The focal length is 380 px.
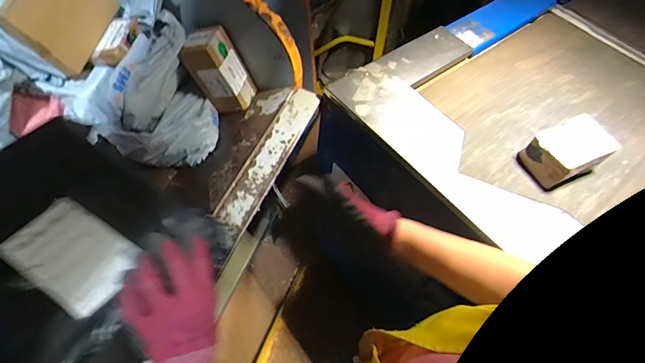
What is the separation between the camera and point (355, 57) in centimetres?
179.0

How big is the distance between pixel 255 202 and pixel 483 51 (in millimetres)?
683

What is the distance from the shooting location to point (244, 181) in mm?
704

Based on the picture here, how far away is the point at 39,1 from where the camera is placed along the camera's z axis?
2.113 ft

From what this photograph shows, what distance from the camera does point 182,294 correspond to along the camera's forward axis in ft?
1.198

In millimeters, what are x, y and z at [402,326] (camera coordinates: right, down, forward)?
(256, 465, 1207)

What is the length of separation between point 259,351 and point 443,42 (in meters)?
1.126

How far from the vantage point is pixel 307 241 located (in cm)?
126.3

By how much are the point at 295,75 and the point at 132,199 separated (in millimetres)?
503

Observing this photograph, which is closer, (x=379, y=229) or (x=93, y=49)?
(x=379, y=229)

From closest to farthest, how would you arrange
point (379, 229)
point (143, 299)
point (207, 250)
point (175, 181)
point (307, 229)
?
point (143, 299), point (207, 250), point (379, 229), point (175, 181), point (307, 229)

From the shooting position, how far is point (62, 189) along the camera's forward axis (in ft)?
1.371

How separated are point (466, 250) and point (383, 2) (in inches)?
51.32

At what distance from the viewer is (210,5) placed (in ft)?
2.509

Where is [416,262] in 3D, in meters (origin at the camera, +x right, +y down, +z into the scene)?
(0.131, 0.112, 0.522)

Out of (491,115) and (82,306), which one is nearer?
(82,306)

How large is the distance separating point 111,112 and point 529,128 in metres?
0.863

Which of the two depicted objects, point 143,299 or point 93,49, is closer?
point 143,299

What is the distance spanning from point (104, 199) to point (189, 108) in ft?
1.487

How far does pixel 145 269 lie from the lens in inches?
14.23

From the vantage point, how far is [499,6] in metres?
1.029

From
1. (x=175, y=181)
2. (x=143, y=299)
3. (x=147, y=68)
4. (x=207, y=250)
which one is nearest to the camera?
(x=143, y=299)

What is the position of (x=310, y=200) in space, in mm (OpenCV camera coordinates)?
(-41, 65, 1265)
